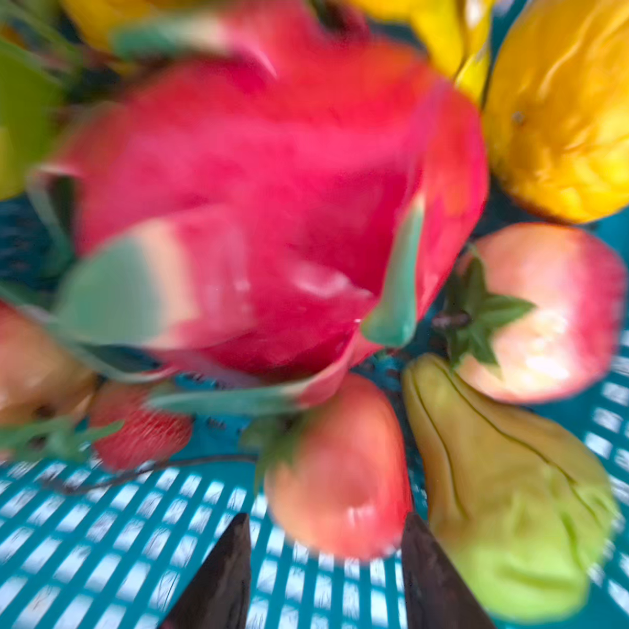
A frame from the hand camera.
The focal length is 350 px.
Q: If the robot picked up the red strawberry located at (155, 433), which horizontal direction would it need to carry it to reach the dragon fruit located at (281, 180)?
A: Right.
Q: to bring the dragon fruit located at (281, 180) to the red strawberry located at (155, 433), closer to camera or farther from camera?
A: Farther.
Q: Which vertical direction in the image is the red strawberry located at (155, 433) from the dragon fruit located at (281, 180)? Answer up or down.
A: Down.
